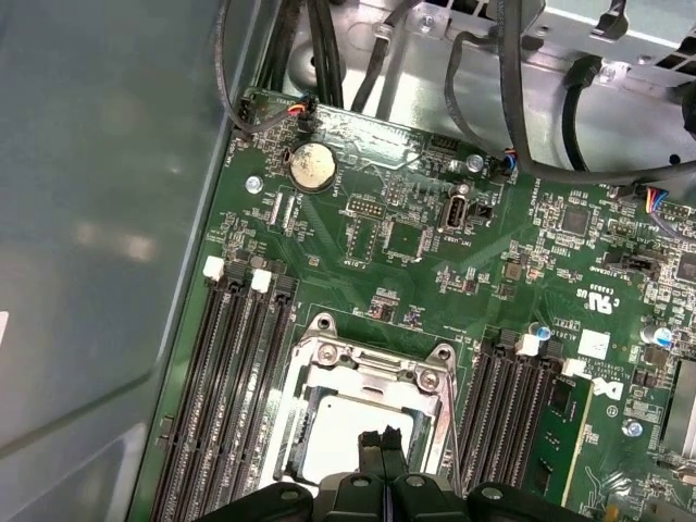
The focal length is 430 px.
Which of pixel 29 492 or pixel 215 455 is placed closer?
pixel 29 492

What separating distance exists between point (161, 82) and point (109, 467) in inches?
5.89

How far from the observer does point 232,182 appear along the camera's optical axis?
19.5 centimetres

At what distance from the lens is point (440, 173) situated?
0.197 metres

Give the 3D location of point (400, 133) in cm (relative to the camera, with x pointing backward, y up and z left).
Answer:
(-19.6, 6.1, -2.5)

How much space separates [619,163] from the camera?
211mm

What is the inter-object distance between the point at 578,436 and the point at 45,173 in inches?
7.44

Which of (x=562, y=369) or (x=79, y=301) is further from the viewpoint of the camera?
(x=562, y=369)

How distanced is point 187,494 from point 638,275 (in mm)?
227

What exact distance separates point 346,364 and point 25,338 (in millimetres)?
121

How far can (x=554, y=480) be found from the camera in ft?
0.555

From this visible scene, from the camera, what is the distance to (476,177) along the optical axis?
197 millimetres

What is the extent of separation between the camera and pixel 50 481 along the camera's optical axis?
4.93 inches

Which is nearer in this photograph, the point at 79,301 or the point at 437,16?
the point at 79,301

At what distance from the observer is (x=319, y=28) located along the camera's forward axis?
0.670 feet

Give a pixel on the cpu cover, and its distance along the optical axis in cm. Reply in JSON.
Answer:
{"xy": [375, 364], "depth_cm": 18.8}

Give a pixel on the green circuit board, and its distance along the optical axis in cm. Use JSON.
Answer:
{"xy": [370, 250], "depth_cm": 19.5}

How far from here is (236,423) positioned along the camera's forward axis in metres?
0.190

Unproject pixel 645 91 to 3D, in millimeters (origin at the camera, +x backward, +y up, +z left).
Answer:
(-214, 88, -150)
